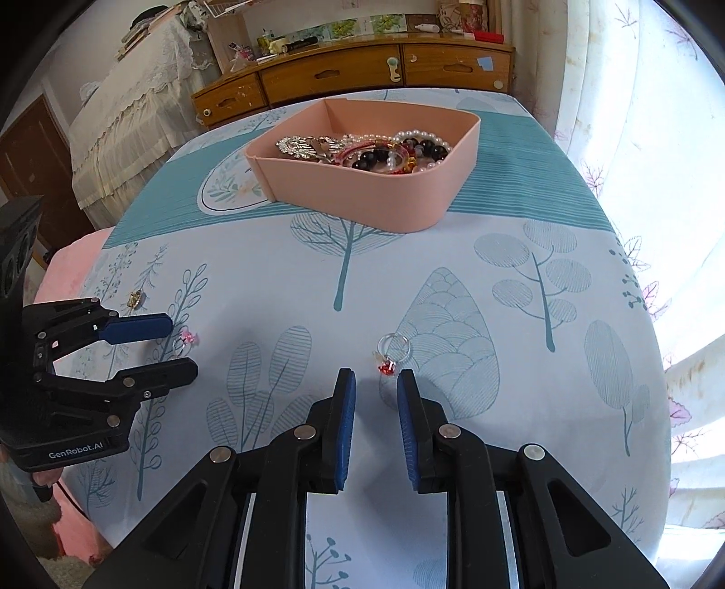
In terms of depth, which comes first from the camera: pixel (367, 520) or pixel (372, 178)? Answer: The nearer one is pixel (367, 520).
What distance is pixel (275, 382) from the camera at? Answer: About 5.5 inches.
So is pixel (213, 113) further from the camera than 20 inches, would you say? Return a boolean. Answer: True
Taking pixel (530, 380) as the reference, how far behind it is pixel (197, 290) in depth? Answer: The gap is 2.5 inches.
